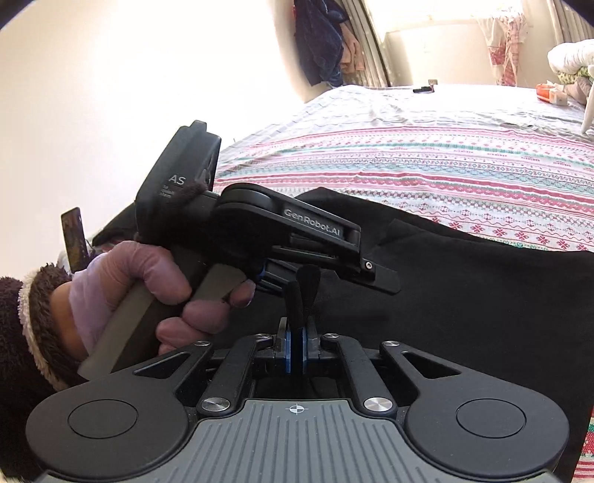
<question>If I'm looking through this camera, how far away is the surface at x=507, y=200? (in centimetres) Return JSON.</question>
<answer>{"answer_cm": 28.8}</answer>
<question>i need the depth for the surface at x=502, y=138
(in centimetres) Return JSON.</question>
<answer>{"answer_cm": 43.8}</answer>
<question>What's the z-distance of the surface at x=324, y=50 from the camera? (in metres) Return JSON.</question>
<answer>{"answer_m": 1.903}</answer>
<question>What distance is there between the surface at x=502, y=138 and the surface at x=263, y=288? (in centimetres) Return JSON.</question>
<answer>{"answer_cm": 58.8}</answer>
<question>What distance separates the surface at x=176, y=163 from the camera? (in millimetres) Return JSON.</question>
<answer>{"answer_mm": 148}</answer>
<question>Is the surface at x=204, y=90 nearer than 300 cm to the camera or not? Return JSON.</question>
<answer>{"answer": true}</answer>
